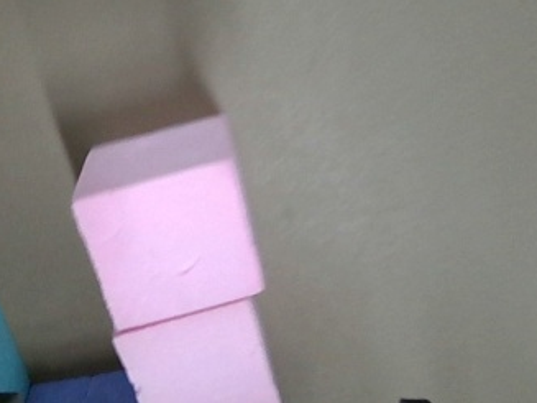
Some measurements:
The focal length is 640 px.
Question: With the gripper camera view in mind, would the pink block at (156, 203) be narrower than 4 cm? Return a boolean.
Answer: false

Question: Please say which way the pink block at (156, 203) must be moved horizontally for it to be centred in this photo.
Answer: right

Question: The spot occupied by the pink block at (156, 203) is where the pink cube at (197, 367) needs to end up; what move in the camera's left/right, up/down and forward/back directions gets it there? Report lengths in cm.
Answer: left by 1.3, up by 6.8 and back by 2.5

